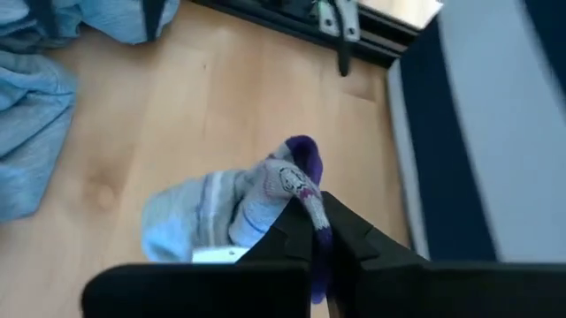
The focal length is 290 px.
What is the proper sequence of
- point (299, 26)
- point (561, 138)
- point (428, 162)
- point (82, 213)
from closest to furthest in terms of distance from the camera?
point (561, 138) < point (82, 213) < point (428, 162) < point (299, 26)

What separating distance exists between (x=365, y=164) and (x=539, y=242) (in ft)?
0.535

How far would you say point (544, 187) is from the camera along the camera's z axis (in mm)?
168

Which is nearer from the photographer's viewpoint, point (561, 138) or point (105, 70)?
point (561, 138)

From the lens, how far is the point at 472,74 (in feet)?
0.729

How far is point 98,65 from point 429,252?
0.328m

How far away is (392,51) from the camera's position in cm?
36.4

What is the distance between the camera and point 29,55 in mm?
200

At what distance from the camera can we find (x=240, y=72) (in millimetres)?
297

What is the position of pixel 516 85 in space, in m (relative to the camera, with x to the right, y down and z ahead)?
(0.155, -0.049, 0.188)

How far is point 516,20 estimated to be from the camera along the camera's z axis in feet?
0.631

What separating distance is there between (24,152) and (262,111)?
0.186 m

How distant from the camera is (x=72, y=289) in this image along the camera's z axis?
0.599 ft

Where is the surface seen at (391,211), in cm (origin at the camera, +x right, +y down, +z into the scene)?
(11.5, 5.5, 30.2)

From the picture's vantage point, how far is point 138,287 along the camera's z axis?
35mm

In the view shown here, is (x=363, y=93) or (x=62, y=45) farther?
(x=363, y=93)

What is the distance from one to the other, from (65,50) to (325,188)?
0.258 metres

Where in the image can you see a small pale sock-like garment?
(221, 212)
